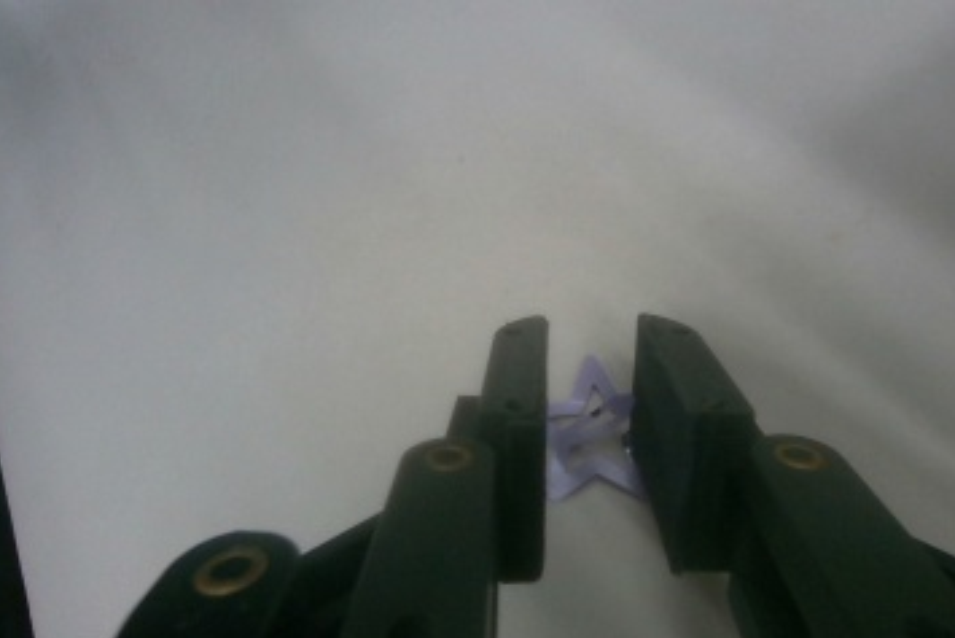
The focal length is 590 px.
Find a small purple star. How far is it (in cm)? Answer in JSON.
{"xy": [577, 475], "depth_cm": 11.5}
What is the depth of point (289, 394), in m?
0.140
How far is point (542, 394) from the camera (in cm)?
7.9
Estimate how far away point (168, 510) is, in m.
0.135
